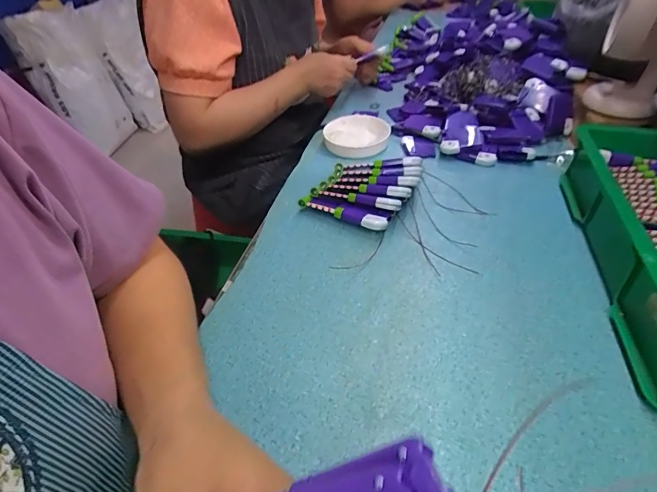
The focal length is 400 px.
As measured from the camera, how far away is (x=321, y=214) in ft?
1.723

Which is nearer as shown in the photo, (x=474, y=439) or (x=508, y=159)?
(x=474, y=439)

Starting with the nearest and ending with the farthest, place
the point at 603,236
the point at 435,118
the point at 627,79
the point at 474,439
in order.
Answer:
the point at 474,439
the point at 603,236
the point at 435,118
the point at 627,79

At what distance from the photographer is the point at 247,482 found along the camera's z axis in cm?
18.7

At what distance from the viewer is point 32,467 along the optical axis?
7.69 inches

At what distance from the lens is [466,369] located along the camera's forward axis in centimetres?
35.4

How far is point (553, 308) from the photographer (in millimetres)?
408

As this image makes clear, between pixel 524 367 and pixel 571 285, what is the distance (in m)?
0.134

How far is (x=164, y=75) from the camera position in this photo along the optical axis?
659 millimetres

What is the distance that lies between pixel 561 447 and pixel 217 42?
0.690 m

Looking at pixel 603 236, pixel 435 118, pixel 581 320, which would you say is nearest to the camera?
pixel 581 320

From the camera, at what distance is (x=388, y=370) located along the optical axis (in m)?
0.354

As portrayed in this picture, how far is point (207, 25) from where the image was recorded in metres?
0.634

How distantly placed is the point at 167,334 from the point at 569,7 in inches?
40.74

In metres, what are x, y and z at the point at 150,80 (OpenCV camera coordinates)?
(-1.084, -1.005, 2.449)

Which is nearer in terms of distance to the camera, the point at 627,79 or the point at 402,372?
the point at 402,372

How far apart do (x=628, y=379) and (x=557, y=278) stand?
0.399 feet

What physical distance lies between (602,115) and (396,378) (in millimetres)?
611

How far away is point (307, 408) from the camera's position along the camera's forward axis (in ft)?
1.081

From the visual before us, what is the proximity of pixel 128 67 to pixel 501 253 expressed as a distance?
8.698 feet

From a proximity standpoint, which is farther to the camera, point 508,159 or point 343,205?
point 508,159

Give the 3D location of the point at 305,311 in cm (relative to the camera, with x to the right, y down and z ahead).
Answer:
(-2.3, 6.7, 40.6)

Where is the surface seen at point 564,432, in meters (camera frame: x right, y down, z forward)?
(0.184, 0.146, 0.313)
